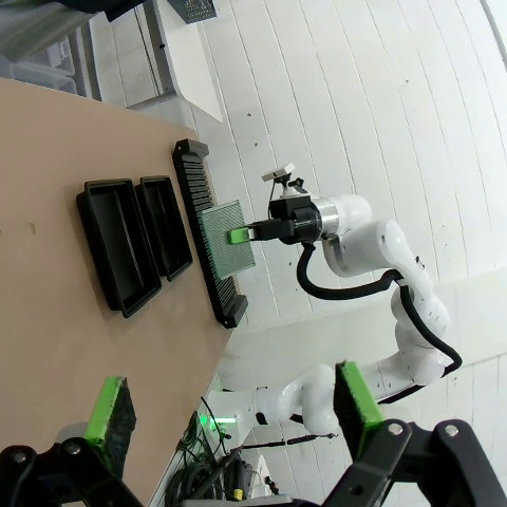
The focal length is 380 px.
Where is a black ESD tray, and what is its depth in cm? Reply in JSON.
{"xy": [110, 211], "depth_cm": 55.1}
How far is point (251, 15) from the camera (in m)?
1.879
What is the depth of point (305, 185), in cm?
203.6
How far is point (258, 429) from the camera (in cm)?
229.2
